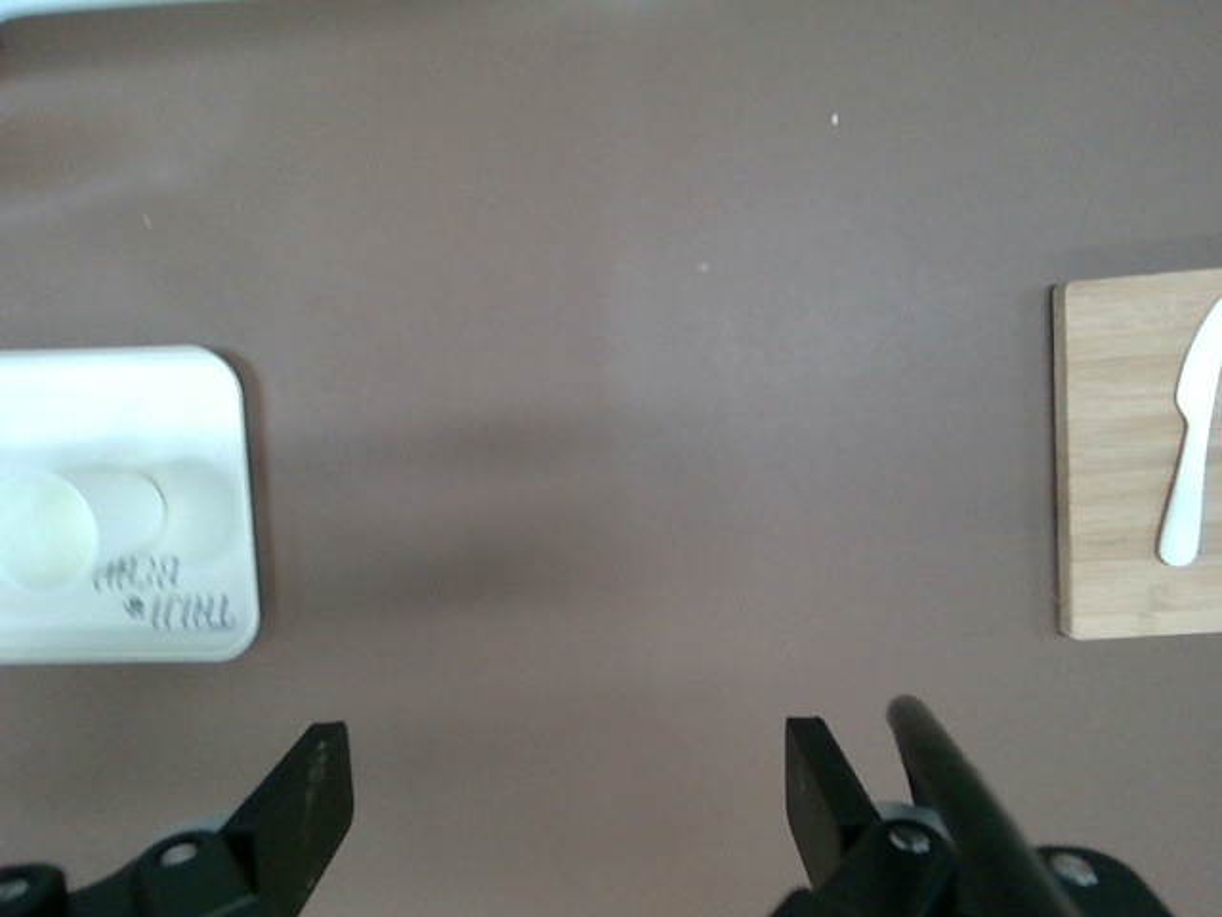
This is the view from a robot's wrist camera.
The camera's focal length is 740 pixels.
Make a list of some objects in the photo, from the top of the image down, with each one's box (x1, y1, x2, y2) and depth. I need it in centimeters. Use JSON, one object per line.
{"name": "wooden cutting board", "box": [1054, 269, 1222, 640], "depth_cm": 47.0}
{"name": "white knife", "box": [1157, 300, 1222, 567], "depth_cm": 46.8}
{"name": "white tray", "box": [0, 348, 260, 663], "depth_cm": 51.6}
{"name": "white cup", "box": [0, 470, 166, 592], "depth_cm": 46.5}

